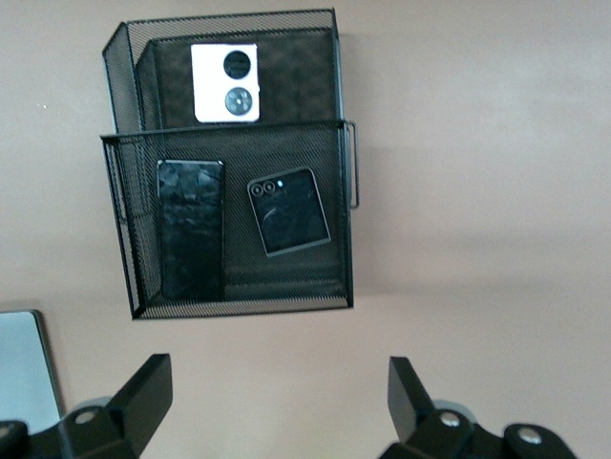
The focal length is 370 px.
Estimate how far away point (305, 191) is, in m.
0.389
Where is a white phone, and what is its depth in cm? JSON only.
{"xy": [225, 82], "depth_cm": 45.1}
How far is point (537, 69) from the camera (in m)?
0.495
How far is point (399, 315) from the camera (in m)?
0.566
